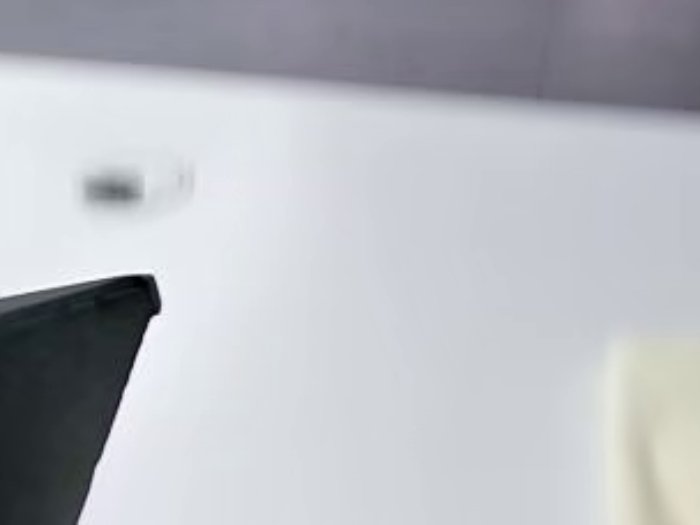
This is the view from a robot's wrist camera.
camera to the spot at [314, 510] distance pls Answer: 22.9 centimetres
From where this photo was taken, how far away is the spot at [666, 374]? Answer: 25.8 centimetres
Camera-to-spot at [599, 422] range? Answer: 24.3 centimetres
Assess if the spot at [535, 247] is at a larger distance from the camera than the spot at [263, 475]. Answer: Yes
